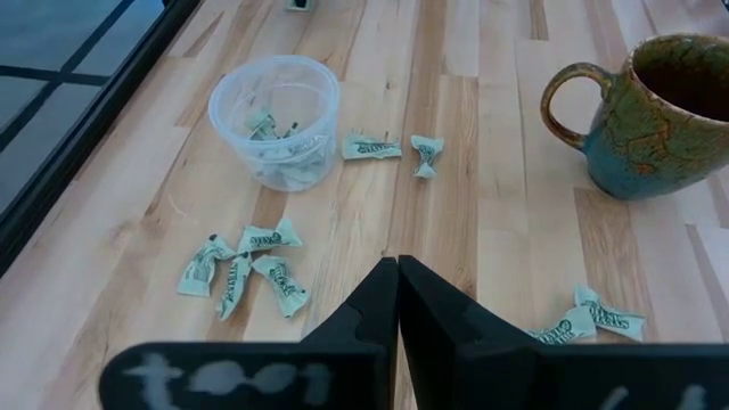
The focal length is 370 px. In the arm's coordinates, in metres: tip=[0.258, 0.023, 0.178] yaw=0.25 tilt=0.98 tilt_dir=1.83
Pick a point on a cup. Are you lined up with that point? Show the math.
Cup: pixel (277, 120)
Spot straight below the gripper: (387, 389)
Offset right in the image ≈ -0.101 m
Offset up in the image ≈ 0.237 m
Image right, in the arm's axes = (cos(yaw), sin(yaw)) = (cos(0.25), sin(0.25)) = (0.969, 0.247)
Image up, in the arm's axes = (-sin(yaw), cos(yaw)) = (-0.247, 0.969)
Move = offset right * image right + offset up * image up = -0.101 * (0.969, 0.247) + 0.237 * (-0.247, 0.969) = (-0.156, 0.205) m
New position = tip + move = (0.258, 0.023) + (-0.156, 0.205) = (0.102, 0.228) m
Distance to move = sqrt((-0.156)^2 + 0.205^2) = 0.258 m
Lined up (within 0.02 m)? 0.258 >= 0.02, so no
